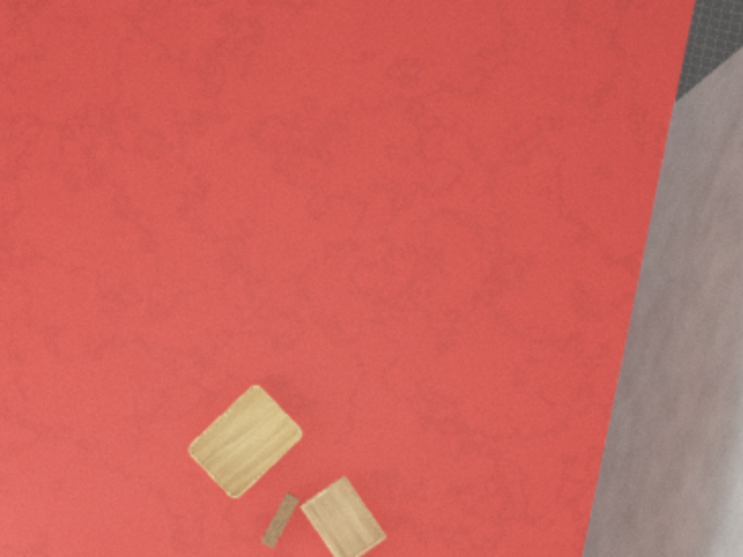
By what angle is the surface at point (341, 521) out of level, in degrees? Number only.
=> 0
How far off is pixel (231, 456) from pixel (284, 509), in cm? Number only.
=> 8
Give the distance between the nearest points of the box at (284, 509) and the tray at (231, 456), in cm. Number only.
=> 3
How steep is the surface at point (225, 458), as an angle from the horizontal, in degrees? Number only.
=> 0
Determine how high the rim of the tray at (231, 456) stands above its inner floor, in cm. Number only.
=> 2
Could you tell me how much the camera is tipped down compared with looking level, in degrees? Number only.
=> 81
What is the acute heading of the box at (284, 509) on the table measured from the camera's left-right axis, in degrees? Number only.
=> 62
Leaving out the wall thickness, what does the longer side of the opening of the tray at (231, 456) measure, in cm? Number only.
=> 9
